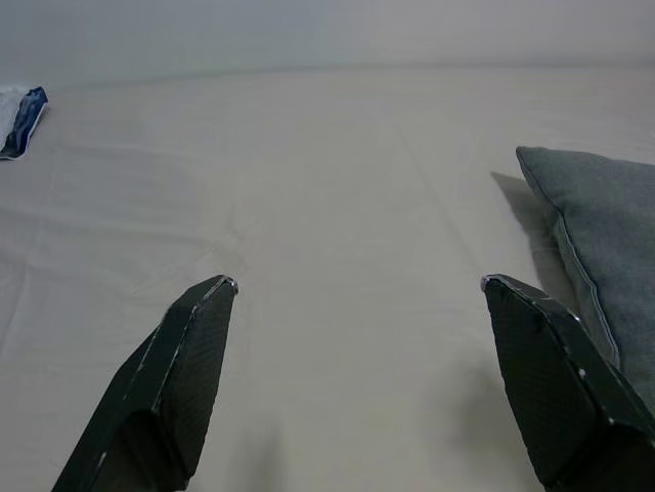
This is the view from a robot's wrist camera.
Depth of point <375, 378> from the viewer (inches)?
14.0 inches.
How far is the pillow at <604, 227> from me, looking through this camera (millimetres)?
393 millimetres.
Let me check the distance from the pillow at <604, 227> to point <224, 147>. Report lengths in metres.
0.495 metres.
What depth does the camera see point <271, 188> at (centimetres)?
54.8 centimetres.
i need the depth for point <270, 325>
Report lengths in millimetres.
393 millimetres.
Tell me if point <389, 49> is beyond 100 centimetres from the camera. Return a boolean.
False
